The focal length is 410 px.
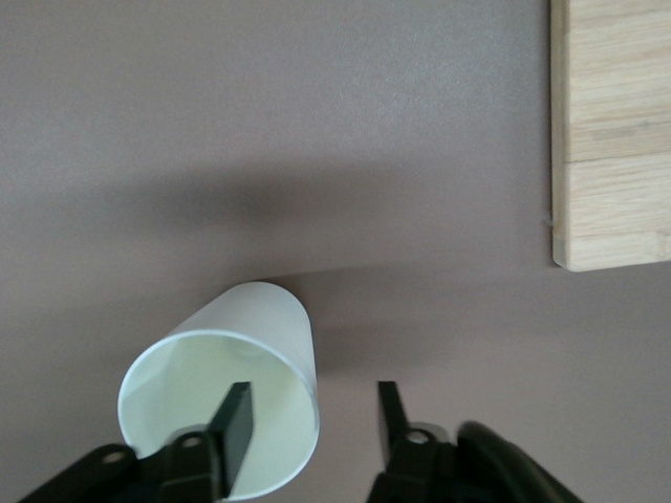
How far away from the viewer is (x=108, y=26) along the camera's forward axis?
0.616 feet

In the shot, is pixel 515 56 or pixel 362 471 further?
pixel 362 471

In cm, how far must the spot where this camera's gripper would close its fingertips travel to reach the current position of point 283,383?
4.7

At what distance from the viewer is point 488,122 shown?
197 millimetres

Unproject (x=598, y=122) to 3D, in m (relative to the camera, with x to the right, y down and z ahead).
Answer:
(0.120, -0.061, 0.186)

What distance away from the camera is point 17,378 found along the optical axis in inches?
9.36

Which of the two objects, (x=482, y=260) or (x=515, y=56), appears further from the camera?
(x=482, y=260)

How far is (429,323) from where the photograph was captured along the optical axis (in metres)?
0.225

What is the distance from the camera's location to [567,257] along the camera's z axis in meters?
0.201

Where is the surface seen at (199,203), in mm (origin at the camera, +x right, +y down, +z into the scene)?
(-71, -26, 210)

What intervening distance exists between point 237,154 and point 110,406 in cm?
17.1

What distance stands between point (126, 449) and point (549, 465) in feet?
0.815

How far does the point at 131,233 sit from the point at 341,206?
0.367 feet

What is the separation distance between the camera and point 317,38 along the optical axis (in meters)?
0.188

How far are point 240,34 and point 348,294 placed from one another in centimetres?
13.9

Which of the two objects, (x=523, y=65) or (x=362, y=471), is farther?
(x=362, y=471)

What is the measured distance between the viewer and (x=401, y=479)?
0.090 metres

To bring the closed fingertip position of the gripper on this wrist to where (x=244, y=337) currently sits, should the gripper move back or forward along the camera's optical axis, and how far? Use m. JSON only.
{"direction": "back", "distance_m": 0.020}

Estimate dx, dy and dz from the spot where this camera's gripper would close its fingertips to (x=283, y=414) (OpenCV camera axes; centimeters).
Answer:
(-1.4, 1.5, 2.3)

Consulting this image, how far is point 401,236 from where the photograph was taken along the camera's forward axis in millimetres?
213

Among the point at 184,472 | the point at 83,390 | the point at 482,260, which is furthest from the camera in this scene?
the point at 83,390

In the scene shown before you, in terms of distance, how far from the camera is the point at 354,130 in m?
0.199

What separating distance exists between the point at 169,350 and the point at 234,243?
0.063 m

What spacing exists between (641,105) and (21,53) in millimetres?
291

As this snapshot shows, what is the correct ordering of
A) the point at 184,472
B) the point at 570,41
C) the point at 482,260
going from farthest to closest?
1. the point at 482,260
2. the point at 570,41
3. the point at 184,472

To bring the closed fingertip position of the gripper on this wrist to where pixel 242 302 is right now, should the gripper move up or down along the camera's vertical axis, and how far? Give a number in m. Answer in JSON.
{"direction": "up", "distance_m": 0.038}

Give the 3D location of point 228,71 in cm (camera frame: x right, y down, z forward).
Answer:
(-5.2, -8.7, 19.3)
